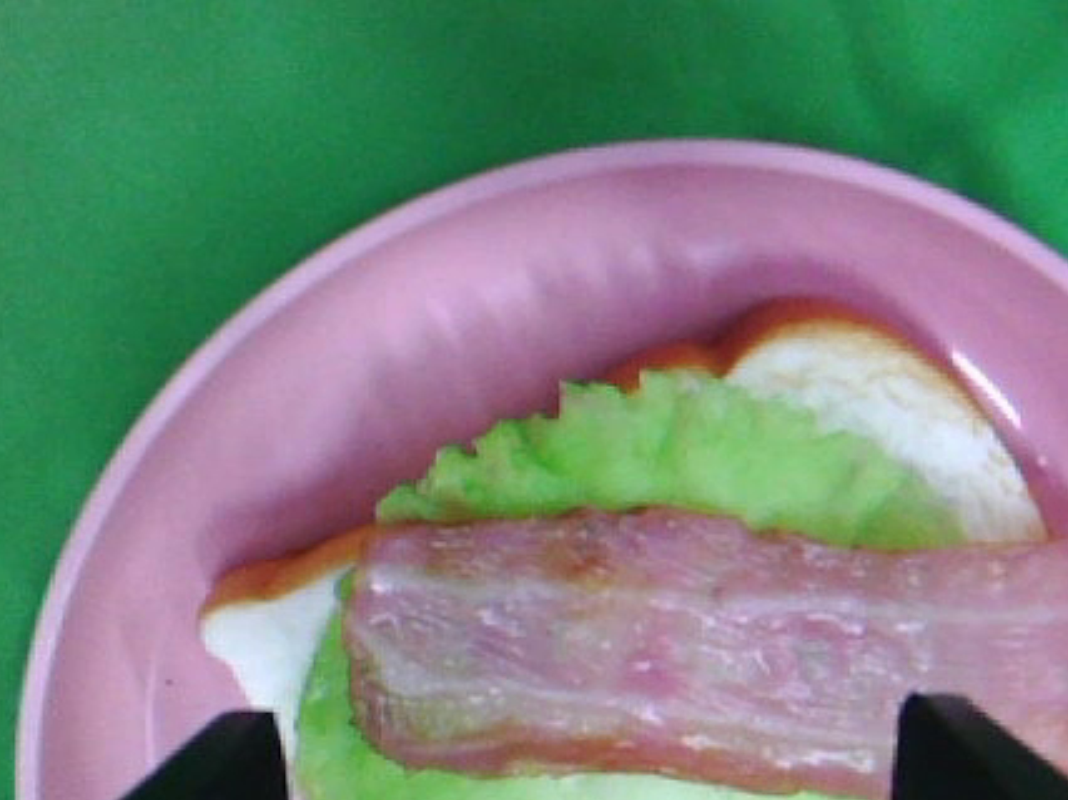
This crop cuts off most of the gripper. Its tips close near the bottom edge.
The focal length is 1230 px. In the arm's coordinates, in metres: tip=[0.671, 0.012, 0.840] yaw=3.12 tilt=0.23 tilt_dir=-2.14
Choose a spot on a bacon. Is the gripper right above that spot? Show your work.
Bacon: pixel (650, 643)
Spot straight below the gripper: (515, 585)
Gap right in the picture ≈ 0.022 m
Gap up in the picture ≈ -0.010 m
Picture right, in the arm's axes = (cos(yaw), sin(yaw)) = (cos(3.12), sin(3.12)) = (-1.000, 0.022)
Picture up, in the arm's axes = (-sin(yaw), cos(yaw)) = (-0.022, -1.000)
Move = gap right × picture right + gap up × picture up = 0.022 × (-1.000, 0.022) + (-0.010) × (-0.022, -1.000) = (-0.022, 0.010) m
New position = tip + move = (0.671, 0.012) + (-0.022, 0.010) = (0.649, 0.022) m
Length of the move = √((-0.022)² + 0.010²) = 0.024 m
Lined up (within 0.02 m)? 0.024 ≥ 0.02, so no
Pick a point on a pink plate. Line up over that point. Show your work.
Pink plate: pixel (439, 319)
Spot straight below the gripper: (515, 585)
Gap right in the picture ≈ -0.011 m
Gap up in the picture ≈ 0.041 m
Picture right, in the arm's axes = (cos(yaw), sin(yaw)) = (cos(3.12), sin(3.12)) = (-1.000, 0.022)
Picture up, in the arm's axes = (-sin(yaw), cos(yaw)) = (-0.022, -1.000)
Move = gap right × picture right + gap up × picture up = -0.011 × (-1.000, 0.022) + 0.041 × (-0.022, -1.000) = (0.010, -0.041) m
New position = tip + move = (0.671, 0.012) + (0.010, -0.041) = (0.681, -0.029) m
Length of the move = √(0.010² + (-0.041)²) = 0.042 m
Lined up already (within 0.02 m)? 0.042 ≥ 0.02, so no
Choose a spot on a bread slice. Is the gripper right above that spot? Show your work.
Bread slice: pixel (813, 354)
Spot straight below the gripper: (515, 585)
Gap right in the picture ≈ 0.049 m
Gap up in the picture ≈ 0.037 m
Picture right, in the arm's axes = (cos(yaw), sin(yaw)) = (cos(3.12), sin(3.12)) = (-1.000, 0.022)
Picture up, in the arm's axes = (-sin(yaw), cos(yaw)) = (-0.022, -1.000)
Move = gap right × picture right + gap up × picture up = 0.049 × (-1.000, 0.022) + 0.037 × (-0.022, -1.000) = (-0.050, -0.036) m
New position = tip + move = (0.671, 0.012) + (-0.050, -0.036) = (0.621, -0.024) m
Length of the move = √((-0.050)² + (-0.036)²) = 0.062 m
Lined up (within 0.02 m)? 0.062 ≥ 0.02, so no
